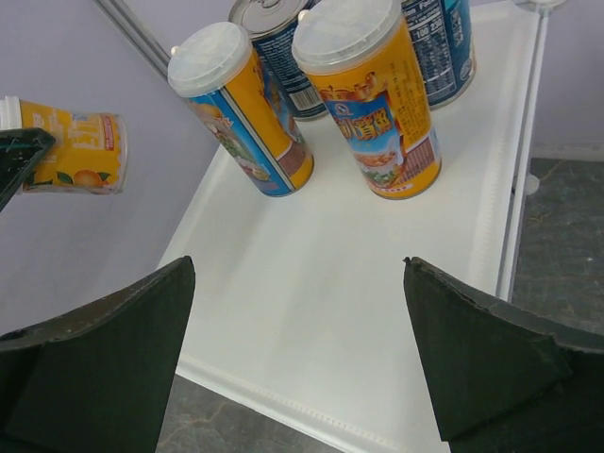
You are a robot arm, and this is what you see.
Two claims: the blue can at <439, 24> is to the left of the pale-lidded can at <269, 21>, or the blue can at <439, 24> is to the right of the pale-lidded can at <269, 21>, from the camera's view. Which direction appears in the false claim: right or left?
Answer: left
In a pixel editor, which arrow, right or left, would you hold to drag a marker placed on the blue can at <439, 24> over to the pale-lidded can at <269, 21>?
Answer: left
